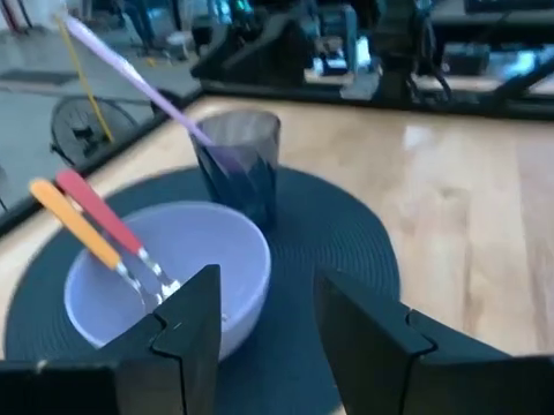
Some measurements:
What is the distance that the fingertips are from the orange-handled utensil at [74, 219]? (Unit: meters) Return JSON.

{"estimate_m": 0.220}

